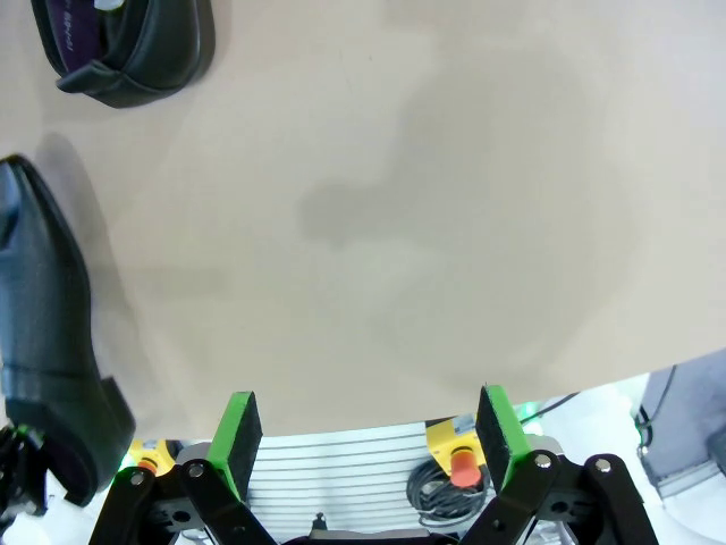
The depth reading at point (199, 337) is 0.321 meters.
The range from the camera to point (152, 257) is 0.284 meters.
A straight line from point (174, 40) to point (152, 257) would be 0.170 meters long.
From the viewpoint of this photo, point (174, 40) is 0.164 meters away.
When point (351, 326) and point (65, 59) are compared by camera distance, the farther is point (351, 326).
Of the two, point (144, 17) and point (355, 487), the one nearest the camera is point (144, 17).
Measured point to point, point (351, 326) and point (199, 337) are 0.128 meters apart.
